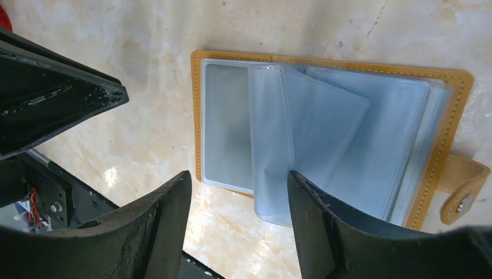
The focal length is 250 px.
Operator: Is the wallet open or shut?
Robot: It's open.
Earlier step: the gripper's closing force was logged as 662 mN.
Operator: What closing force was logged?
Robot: 662 mN
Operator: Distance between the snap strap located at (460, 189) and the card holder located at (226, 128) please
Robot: 5.4 inches.
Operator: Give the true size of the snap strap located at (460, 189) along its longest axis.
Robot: 1.5 inches.
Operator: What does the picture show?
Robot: An open wallet with a pale blue-grey interior and tan edges lies on a light speckled surface, with dark gripper fingers at the edge of the view.
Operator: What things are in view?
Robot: A wallet with a snap strap, a light speckled surface, dark gripper fingers and a black pointed object.
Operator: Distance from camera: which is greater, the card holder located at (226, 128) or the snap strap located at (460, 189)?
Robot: The card holder.
